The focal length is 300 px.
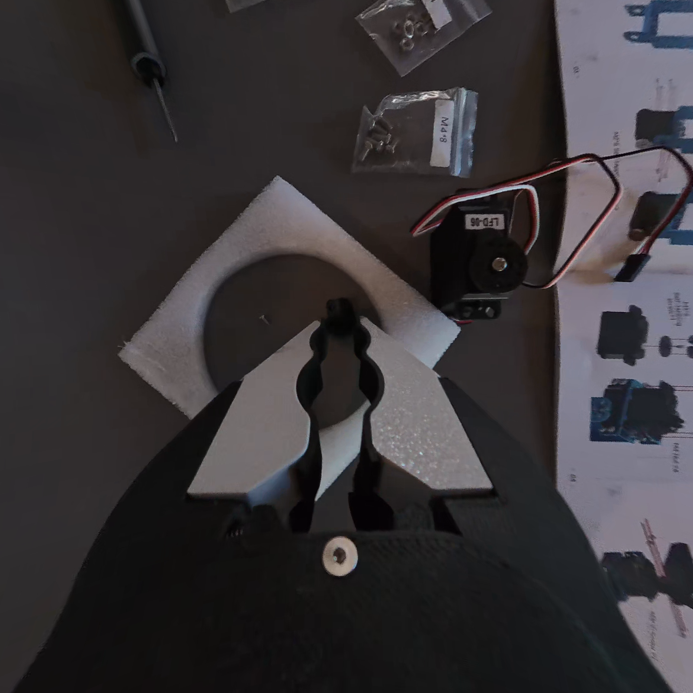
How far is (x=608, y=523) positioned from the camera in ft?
0.497

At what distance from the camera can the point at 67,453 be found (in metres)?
0.152

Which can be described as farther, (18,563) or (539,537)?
(18,563)

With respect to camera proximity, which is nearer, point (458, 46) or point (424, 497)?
point (424, 497)

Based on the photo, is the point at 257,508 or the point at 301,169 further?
the point at 301,169

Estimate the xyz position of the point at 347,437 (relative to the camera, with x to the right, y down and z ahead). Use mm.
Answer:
(0, 44, 143)

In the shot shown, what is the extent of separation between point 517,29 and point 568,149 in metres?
0.075

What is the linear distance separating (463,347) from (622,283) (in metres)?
0.087

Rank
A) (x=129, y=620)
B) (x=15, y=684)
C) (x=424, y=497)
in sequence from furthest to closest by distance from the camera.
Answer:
(x=15, y=684)
(x=424, y=497)
(x=129, y=620)

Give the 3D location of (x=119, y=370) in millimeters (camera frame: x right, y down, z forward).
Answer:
(-117, 13, 154)

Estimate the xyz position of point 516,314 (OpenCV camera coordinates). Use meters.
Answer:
(0.088, -0.016, 0.156)

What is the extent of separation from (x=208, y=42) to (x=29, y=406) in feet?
0.697

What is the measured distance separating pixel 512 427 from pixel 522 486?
0.101 m

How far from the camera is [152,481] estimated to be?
0.216 ft

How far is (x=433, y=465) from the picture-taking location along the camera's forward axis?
0.069 metres

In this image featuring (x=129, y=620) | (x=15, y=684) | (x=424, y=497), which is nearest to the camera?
(x=129, y=620)

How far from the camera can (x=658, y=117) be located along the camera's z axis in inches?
5.93

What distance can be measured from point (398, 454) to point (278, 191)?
13.9 centimetres

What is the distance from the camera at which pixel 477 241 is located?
0.378 ft

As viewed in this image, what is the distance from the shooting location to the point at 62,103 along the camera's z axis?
0.520ft

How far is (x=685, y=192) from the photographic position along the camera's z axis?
0.466 feet

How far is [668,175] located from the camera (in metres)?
0.147

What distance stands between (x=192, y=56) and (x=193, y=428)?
0.649 feet
